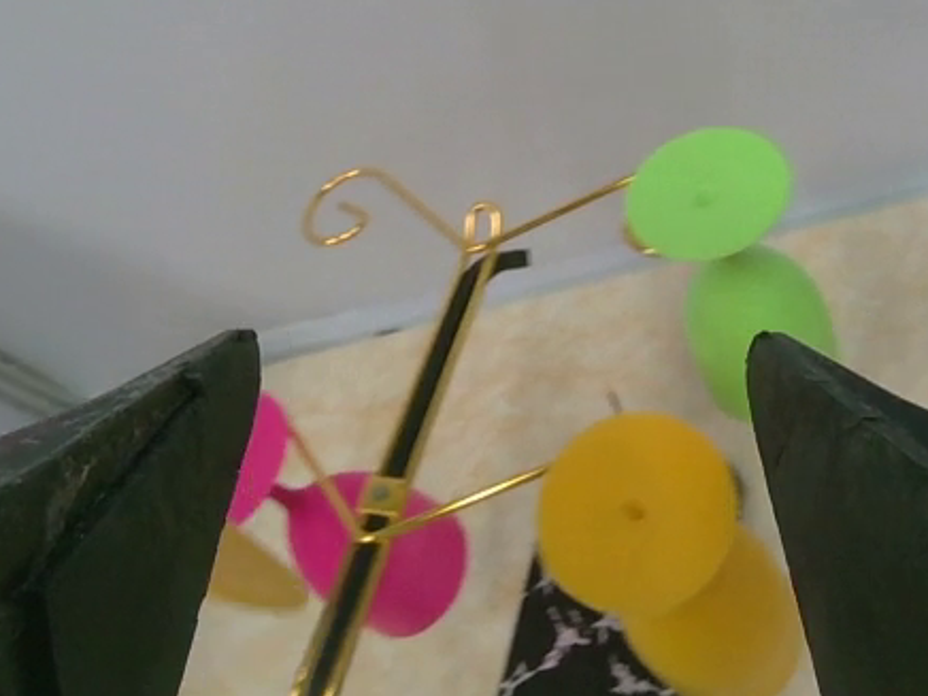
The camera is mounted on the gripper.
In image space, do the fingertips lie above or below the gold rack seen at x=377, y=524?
Above
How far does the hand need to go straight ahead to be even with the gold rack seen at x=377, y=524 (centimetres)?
5.2cm
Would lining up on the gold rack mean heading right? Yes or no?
No
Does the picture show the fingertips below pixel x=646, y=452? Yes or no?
No
